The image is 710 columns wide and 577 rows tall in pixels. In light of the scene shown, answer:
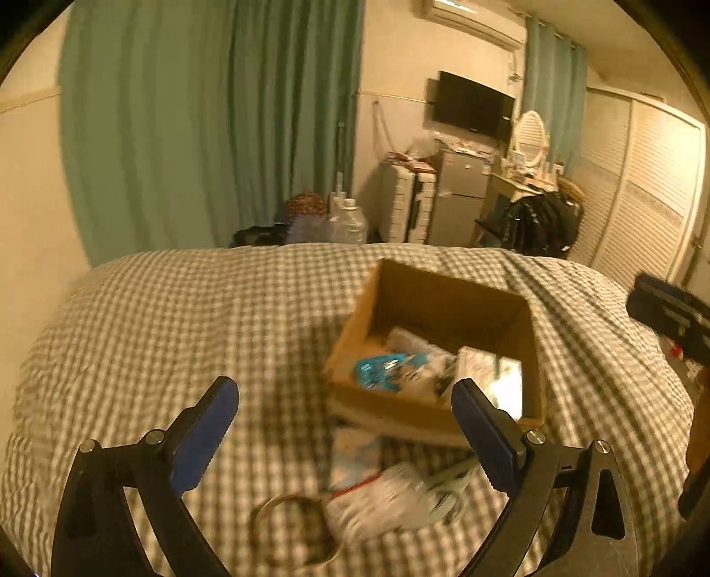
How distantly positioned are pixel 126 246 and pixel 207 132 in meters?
0.90

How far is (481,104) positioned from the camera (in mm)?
1449

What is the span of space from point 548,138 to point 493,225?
1344 millimetres

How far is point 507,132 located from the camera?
1572mm

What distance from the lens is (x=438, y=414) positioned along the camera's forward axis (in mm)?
209

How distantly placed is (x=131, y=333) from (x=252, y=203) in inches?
73.47

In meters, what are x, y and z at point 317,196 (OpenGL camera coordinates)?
(-0.215, 0.820, -1.981)

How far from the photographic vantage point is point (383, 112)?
1588 mm

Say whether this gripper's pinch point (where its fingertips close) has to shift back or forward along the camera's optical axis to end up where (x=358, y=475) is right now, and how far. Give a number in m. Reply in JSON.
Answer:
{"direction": "forward", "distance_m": 0.109}

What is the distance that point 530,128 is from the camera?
149.7cm

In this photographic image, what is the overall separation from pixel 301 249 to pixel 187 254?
9.65 inches

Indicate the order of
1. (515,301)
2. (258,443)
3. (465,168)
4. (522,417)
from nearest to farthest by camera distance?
(522,417), (258,443), (515,301), (465,168)

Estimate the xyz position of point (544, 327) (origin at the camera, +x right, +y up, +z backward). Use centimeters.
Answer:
(31.4, -3.8, -34.5)

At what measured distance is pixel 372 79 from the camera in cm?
144.1

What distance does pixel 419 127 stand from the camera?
5.376 ft

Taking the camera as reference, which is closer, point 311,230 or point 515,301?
point 515,301

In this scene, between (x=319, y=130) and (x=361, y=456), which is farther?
(x=319, y=130)

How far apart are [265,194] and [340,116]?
833mm

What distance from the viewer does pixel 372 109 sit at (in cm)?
158.0

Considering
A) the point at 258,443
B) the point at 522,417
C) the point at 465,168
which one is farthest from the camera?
the point at 465,168

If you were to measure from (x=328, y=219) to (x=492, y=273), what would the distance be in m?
1.18

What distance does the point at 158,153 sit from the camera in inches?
29.44

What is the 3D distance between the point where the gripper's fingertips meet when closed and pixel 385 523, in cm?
17.7

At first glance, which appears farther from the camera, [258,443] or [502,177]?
[502,177]

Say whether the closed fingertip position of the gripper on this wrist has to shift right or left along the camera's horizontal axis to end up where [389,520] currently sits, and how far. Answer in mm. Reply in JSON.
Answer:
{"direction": "right", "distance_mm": 41}

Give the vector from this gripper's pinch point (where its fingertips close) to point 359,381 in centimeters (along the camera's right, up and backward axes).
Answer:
(1.8, -6.1, -19.7)

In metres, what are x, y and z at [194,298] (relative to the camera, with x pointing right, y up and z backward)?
(-0.253, 0.008, -0.409)
